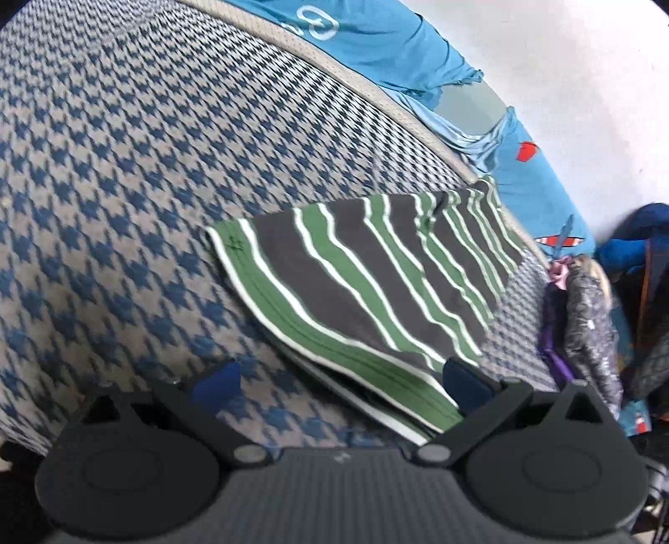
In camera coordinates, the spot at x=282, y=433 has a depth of 16 cm.
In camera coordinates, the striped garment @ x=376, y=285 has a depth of 24 cm.
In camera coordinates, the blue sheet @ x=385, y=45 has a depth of 39 cm.
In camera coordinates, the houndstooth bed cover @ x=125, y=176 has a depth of 16 cm.
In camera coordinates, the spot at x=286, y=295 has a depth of 19 cm.
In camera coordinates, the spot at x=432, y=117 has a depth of 47 cm.
